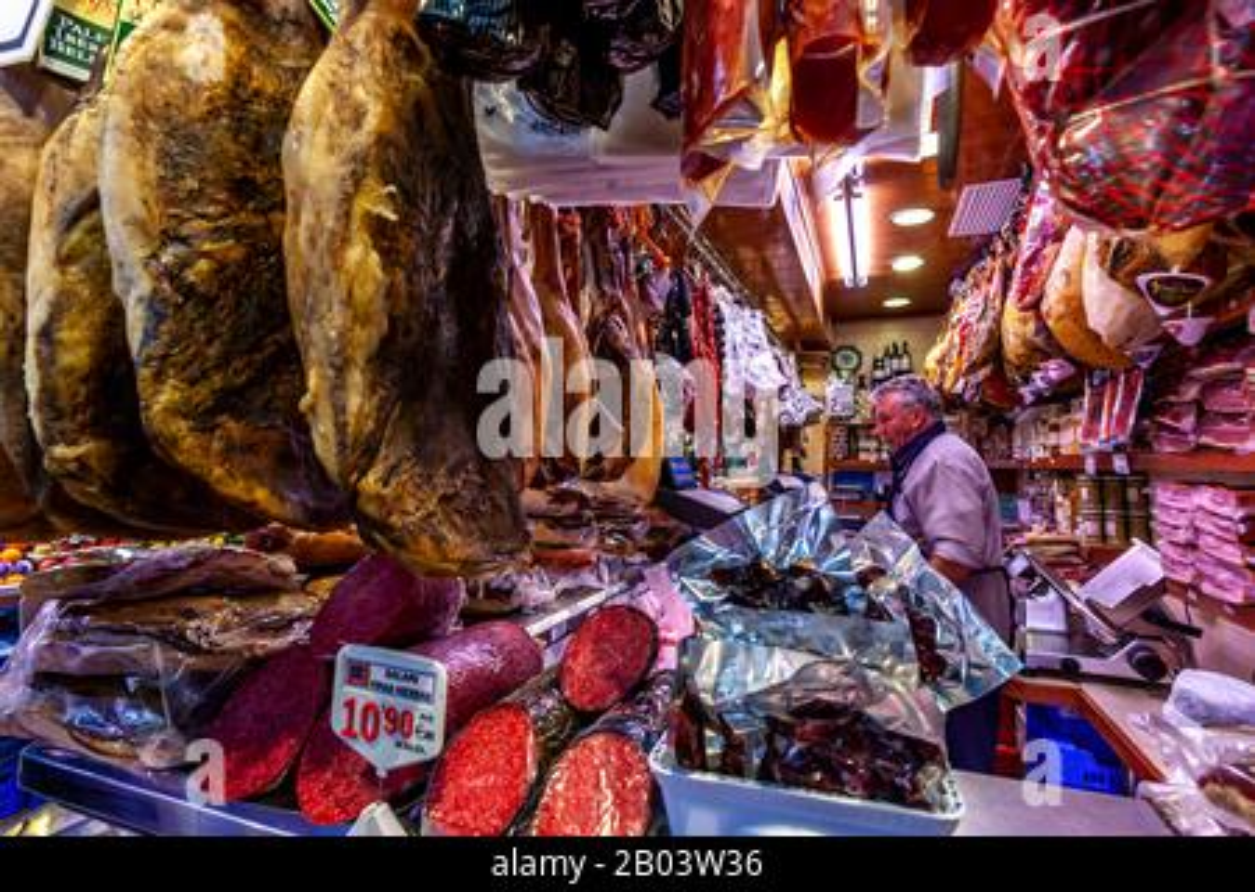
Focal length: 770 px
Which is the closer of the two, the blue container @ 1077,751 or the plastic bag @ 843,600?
The plastic bag.
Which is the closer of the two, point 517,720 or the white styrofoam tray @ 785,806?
The white styrofoam tray @ 785,806.
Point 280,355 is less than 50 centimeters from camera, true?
No.
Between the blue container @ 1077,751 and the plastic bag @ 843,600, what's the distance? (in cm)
Roughly 173.8 centimeters.
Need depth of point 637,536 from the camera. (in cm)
Roughly 120.7 centimeters.
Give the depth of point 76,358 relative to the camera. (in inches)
Roughly 29.0 inches.
